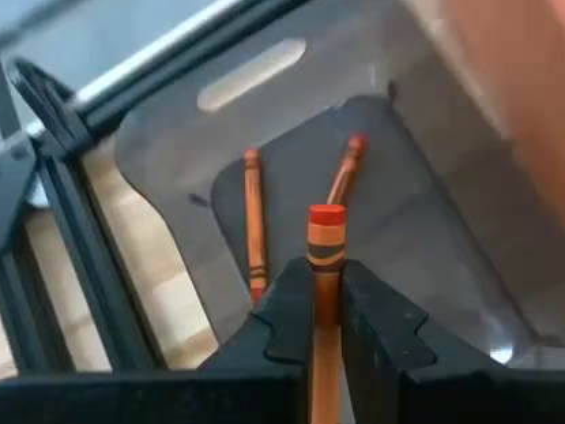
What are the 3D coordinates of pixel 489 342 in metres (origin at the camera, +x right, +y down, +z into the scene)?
(0.100, 0.063, 0.213)

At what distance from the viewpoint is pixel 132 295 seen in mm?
255

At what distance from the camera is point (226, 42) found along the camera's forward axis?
10.52 inches

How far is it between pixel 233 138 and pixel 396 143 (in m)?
0.10

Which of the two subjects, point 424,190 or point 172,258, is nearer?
point 424,190

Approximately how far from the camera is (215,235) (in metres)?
0.26

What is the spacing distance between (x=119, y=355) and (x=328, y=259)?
186 millimetres

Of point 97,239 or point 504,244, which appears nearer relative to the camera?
point 504,244

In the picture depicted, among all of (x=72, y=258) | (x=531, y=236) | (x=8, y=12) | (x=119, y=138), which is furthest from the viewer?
(x=8, y=12)

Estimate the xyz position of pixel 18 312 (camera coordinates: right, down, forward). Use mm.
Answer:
(-155, 59, 260)

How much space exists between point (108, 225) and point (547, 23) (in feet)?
0.80

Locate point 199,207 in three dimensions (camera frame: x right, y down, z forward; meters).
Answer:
(-0.049, -0.003, 0.263)

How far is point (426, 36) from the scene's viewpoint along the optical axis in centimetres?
24.8

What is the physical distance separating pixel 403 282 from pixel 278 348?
0.18m

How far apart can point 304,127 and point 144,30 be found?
1235 mm

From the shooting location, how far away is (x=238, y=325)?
243 mm

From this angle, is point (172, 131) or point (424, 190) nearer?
point (424, 190)

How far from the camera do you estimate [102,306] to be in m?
0.25

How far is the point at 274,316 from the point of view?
0.245 ft

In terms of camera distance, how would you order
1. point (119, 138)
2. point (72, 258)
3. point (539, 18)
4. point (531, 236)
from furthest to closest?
point (119, 138) → point (72, 258) → point (531, 236) → point (539, 18)

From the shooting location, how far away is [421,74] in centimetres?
24.5

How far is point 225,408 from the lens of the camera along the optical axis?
36 mm

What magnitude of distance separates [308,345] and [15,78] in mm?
274
